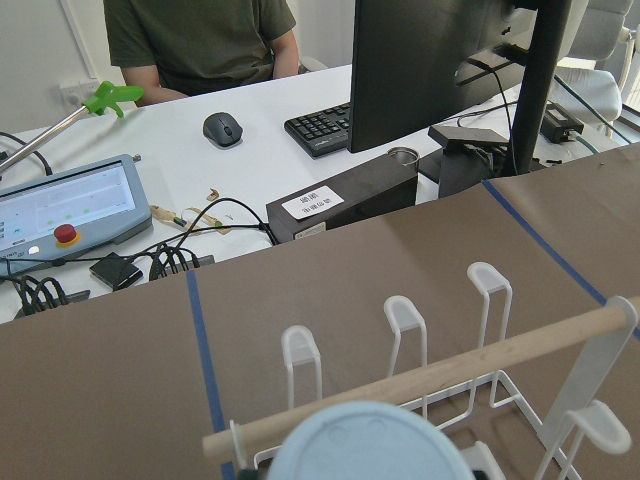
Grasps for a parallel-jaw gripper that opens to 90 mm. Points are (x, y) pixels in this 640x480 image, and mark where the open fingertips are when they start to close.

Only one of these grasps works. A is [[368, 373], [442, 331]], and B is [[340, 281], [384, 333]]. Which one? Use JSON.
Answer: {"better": "A", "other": "finger_hits_object"}

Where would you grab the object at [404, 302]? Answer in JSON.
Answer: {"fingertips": [[366, 334], [438, 344]]}

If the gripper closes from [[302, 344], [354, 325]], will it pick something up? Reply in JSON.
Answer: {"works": false, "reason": "finger_hits_object"}

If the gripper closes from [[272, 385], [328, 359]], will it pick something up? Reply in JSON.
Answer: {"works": true}

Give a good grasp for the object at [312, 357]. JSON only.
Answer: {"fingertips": [[270, 386], [338, 371]]}

